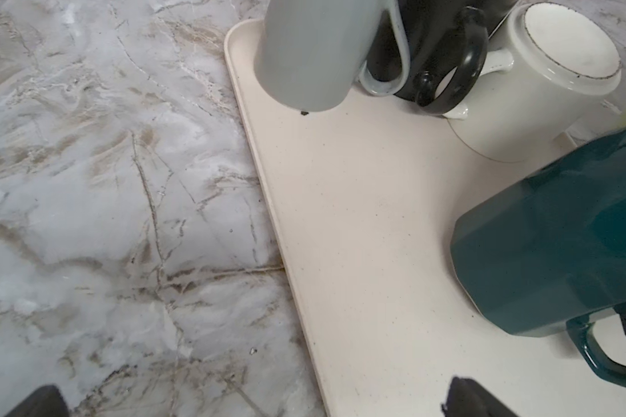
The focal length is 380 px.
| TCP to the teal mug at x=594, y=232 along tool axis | 8.4 centimeters. |
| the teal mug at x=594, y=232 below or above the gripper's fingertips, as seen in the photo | Above. |
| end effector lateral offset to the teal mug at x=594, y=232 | 15.2 centimeters right. |
